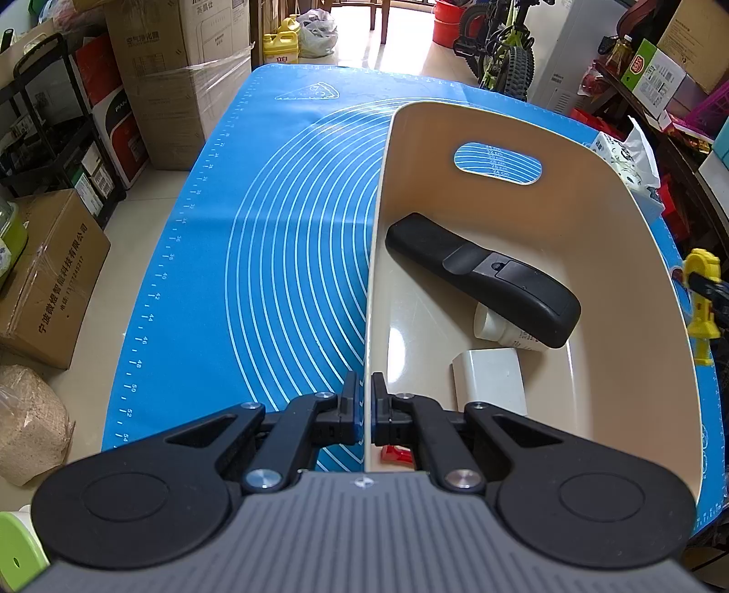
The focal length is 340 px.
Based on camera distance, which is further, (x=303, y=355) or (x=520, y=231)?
(x=520, y=231)

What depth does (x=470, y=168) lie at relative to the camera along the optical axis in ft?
1.188

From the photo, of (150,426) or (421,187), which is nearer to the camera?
(150,426)

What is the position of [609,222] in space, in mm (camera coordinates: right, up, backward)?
(206, 64, -228)

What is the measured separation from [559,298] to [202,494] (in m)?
0.233

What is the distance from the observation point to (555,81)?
1.099 meters

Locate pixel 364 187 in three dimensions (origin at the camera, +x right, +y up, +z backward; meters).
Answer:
(0.000, 0.109, -0.324)

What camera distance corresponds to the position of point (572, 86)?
3.524ft

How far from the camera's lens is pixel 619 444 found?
182 mm

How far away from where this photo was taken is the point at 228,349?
23.6cm

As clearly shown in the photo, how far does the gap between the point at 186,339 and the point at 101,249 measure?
0.784m

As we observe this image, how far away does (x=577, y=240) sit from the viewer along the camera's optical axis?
0.271 m

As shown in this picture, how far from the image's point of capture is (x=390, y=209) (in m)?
0.282

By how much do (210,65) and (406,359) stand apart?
90.6cm

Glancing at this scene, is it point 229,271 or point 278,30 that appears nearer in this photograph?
point 229,271

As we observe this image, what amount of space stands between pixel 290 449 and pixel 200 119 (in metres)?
0.974

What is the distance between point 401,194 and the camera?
0.276 m

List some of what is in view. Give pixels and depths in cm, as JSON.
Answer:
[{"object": "beige bin", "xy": [537, 137], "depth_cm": 22.7}, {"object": "blue mat", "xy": [282, 228], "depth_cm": 29.1}]
